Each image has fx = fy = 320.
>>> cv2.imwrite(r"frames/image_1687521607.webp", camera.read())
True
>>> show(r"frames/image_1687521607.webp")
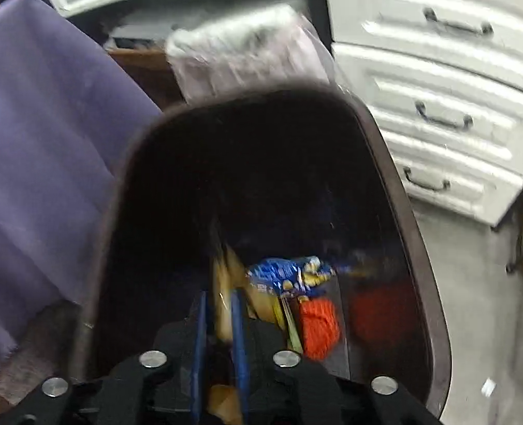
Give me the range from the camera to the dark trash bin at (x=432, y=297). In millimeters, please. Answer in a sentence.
In camera coordinates, the dark trash bin at (x=432, y=297) has a depth of 144 mm.
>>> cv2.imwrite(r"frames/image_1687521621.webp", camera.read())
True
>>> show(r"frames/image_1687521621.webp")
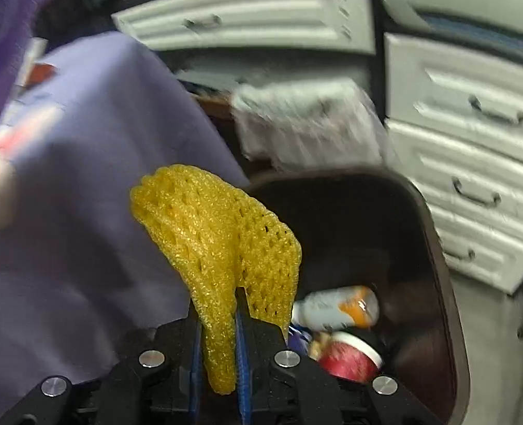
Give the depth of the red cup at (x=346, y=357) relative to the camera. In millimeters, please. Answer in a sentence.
The estimated depth of the red cup at (x=346, y=357) from the camera is 362 mm.
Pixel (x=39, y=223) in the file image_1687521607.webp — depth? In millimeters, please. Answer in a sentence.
The camera sees pixel (x=39, y=223) in the file image_1687521607.webp at a depth of 182 mm.
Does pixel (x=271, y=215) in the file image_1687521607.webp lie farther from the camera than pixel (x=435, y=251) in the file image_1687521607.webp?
no
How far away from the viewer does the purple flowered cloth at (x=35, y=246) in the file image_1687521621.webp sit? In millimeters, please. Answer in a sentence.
The purple flowered cloth at (x=35, y=246) in the file image_1687521621.webp lies at roughly 161 mm from the camera.
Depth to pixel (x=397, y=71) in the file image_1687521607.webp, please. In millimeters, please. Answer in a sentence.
From the lens, pixel (x=397, y=71) in the file image_1687521607.webp is about 472 mm away.
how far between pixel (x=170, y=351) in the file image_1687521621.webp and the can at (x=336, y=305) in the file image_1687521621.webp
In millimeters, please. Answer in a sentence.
The distance of pixel (x=170, y=351) in the file image_1687521621.webp from the can at (x=336, y=305) in the file image_1687521621.webp is about 388 mm.
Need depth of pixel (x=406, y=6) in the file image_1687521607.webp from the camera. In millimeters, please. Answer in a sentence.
Seen from the camera, pixel (x=406, y=6) in the file image_1687521607.webp lies at a depth of 373 mm.
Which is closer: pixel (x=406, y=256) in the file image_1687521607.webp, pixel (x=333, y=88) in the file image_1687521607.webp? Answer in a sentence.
Comparing pixel (x=406, y=256) in the file image_1687521607.webp with pixel (x=333, y=88) in the file image_1687521607.webp, the nearer to the camera is pixel (x=406, y=256) in the file image_1687521607.webp.
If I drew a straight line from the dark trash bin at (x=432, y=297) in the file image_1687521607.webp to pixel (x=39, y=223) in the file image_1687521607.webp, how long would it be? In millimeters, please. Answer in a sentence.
Between the dark trash bin at (x=432, y=297) in the file image_1687521607.webp and pixel (x=39, y=223) in the file image_1687521607.webp, the distance is 248 mm.
